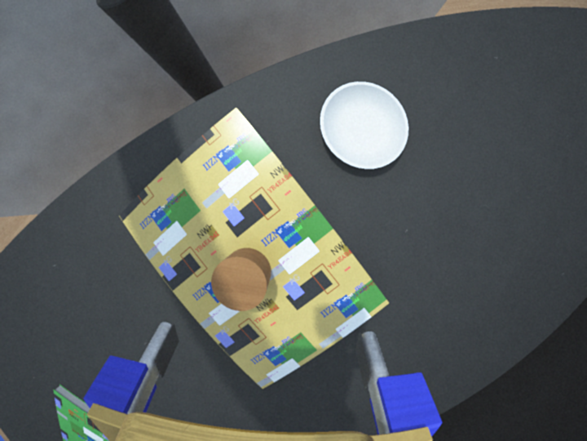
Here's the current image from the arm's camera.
From where this photo was taken, how far away is the bowl at (364, 125) in m? A rough figure will do. Just the number.
0.27
In three-dimensional space, how far apart are pixel (266, 121) and the book at (267, 218) in m? A rough figure will do. Just the number.
0.10
does the cylinder at (241, 279) sit closer to the lens than the book at (267, 218) does
(Y/N)
Y
Please give distance of the bowl at (364, 125) from the cylinder at (241, 279). Use m. A rough figure will do. Just the number.
0.19
What's the range from the camera to pixel (52, 372) in m? A rough figure will do. Just the number.
0.30
Along the viewing direction, how far away is pixel (322, 377) in m? A rough figure will do. Just the number.
0.29
Need depth of pixel (584, 333) from the camera. Use m. A rough figure will do. Just the number.
0.35
depth from camera for pixel (266, 121)
Use m. A rough figure will do. Just the number.
0.27
